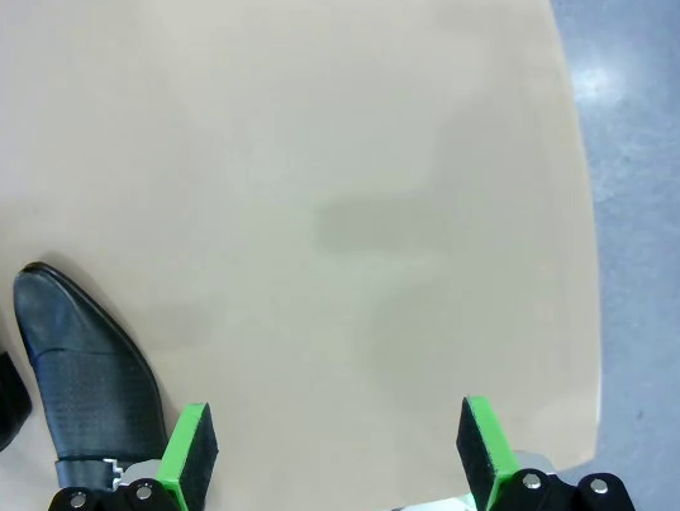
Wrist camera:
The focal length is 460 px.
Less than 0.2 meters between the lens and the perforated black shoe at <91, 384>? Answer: no
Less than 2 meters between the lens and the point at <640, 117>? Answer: yes
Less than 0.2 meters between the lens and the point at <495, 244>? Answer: no
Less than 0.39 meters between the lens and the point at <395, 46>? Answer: yes
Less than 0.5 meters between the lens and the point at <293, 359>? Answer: yes
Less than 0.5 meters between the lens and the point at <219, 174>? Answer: yes
